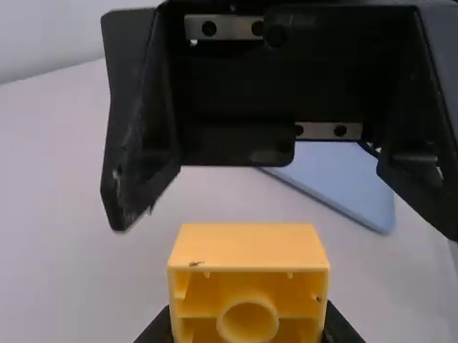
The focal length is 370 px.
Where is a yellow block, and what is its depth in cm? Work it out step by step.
Location: (249, 247)
Opposite edges: (170, 317), (325, 317)
Span in pixels = 325 − 170 = 155 px
Real span ≈ 3.2 cm
Distance from the camera = focal length × real span ÷ span in pixels = 370 × 3.2 ÷ 155 = 7.6 cm
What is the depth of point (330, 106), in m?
0.154
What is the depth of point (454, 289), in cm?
50.5
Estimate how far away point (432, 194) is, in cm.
10.3
